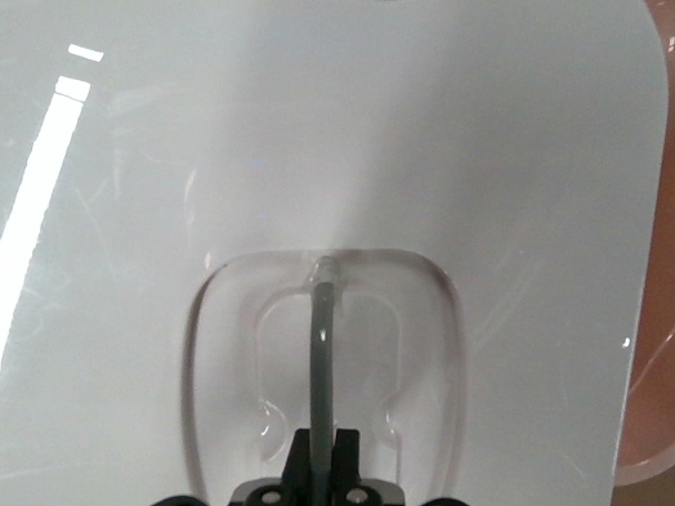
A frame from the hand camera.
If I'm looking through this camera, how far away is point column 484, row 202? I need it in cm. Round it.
approximately 18 centimeters

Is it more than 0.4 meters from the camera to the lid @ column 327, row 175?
no

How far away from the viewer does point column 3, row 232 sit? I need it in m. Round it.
approximately 0.17 meters

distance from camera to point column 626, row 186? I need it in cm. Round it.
approximately 18 centimeters

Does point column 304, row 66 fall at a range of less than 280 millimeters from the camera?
yes

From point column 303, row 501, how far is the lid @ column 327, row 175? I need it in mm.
approximately 104 millimeters

